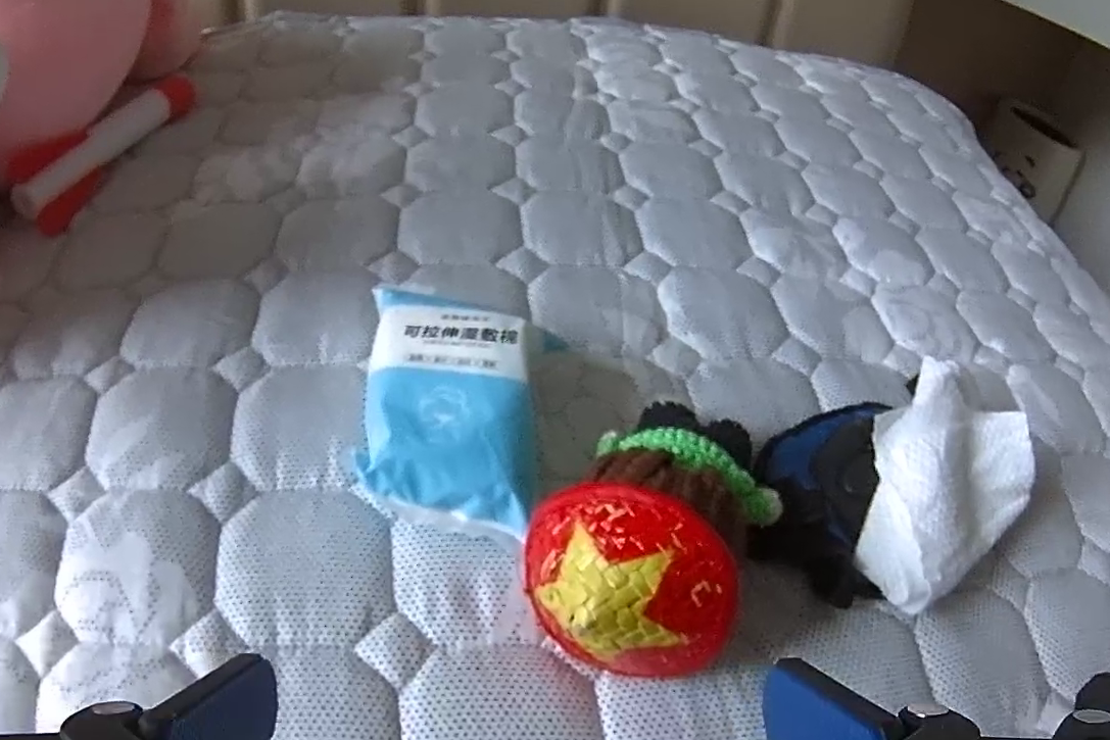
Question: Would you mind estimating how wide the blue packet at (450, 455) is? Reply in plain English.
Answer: Best guess: 2.5 in.

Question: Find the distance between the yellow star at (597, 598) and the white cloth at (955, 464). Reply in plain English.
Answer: Estimated: 6.8 in.

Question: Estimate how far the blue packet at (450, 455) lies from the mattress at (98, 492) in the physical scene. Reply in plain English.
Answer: About 6.2 in.

